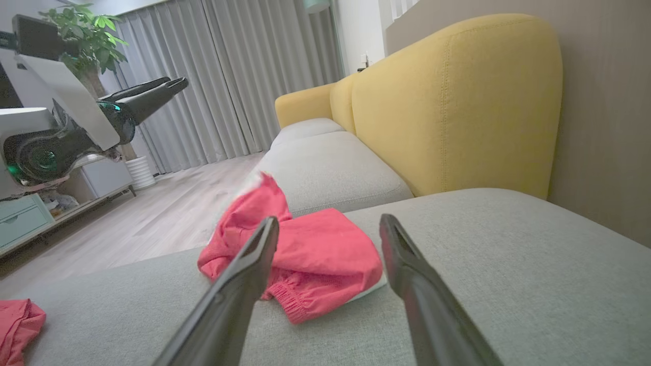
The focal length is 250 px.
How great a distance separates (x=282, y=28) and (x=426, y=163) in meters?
3.31

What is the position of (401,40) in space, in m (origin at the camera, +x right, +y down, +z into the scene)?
(0.416, -0.901, 1.369)

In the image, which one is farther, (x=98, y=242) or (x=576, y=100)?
(x=98, y=242)

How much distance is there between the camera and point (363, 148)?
1026mm

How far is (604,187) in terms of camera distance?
500mm

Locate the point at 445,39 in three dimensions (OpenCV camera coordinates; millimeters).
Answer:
(253, -346, 519)

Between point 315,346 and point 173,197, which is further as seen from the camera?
point 173,197

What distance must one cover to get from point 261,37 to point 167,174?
222.5cm

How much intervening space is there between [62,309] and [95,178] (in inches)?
98.43

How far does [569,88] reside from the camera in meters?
0.53

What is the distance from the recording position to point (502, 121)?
0.53 metres

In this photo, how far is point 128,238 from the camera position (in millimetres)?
1616

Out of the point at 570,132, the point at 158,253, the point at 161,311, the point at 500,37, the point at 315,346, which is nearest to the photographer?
the point at 315,346

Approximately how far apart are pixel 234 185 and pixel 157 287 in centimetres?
198.8

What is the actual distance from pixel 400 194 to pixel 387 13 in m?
1.45

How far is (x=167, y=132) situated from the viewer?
340.6cm

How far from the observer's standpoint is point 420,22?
112.2cm

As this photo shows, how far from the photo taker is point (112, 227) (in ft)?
6.11

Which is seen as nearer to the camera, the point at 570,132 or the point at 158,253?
the point at 570,132

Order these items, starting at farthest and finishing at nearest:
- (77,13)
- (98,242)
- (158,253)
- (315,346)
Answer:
(77,13) → (98,242) → (158,253) → (315,346)

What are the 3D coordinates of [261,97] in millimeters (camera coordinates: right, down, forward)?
(-860, -1426, 3351)

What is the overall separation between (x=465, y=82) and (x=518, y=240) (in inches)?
14.21

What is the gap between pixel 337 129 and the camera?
5.716 feet
